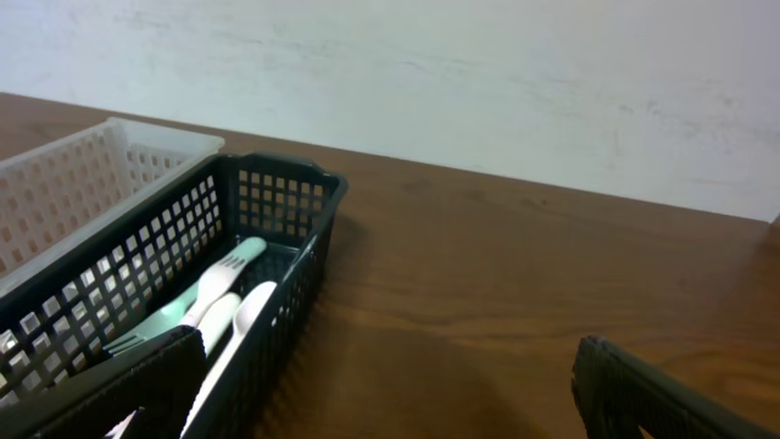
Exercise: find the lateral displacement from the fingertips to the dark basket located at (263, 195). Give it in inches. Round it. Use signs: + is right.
-5
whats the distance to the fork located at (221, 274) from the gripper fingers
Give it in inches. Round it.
10
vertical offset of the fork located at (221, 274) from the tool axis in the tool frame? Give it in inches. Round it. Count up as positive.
-4
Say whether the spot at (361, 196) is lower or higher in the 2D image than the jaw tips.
higher
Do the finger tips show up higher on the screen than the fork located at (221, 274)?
no
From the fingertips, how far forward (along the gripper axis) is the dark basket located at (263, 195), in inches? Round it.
11
